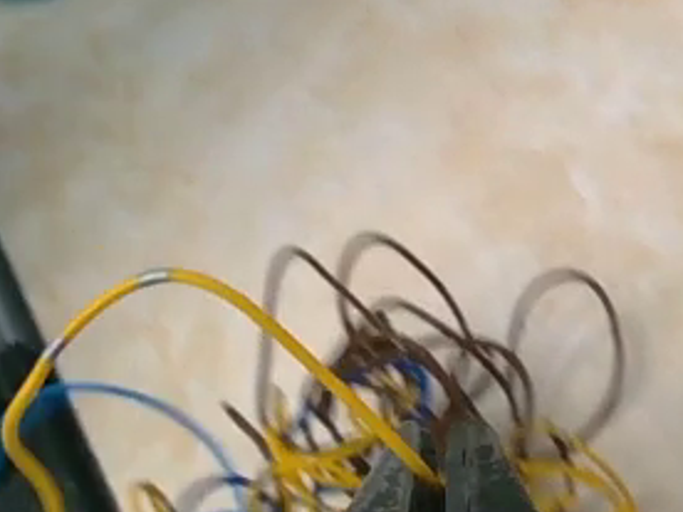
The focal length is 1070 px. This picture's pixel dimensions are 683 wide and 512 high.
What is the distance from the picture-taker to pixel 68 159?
40.5 centimetres

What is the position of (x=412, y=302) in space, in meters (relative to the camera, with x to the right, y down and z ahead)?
(0.020, 0.013, 0.291)

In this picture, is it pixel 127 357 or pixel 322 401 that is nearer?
pixel 322 401

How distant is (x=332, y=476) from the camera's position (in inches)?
10.49

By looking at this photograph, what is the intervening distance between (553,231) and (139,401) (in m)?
0.13

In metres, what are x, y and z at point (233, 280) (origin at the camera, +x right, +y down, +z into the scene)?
(-0.031, 0.008, 0.331)

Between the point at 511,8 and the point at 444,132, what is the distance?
0.05 metres

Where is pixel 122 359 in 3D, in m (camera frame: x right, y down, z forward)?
(-0.066, 0.032, 0.338)

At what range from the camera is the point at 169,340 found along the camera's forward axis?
1.089 ft

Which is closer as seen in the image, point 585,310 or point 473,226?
point 585,310

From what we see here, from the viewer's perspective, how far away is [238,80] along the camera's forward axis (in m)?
0.38

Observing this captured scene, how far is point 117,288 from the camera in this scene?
353 millimetres

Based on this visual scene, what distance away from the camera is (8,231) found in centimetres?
40.1

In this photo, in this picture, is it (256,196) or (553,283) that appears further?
(256,196)

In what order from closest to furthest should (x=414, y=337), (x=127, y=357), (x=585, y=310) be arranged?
(x=585, y=310), (x=414, y=337), (x=127, y=357)

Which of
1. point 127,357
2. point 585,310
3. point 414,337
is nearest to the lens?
point 585,310

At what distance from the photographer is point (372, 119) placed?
33.4 centimetres

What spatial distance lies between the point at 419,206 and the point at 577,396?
0.265ft

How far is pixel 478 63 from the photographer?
323 millimetres

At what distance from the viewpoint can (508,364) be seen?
0.864 feet

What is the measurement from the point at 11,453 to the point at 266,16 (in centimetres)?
17.0

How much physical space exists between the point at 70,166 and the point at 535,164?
0.18 metres

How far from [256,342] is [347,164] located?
0.201 feet
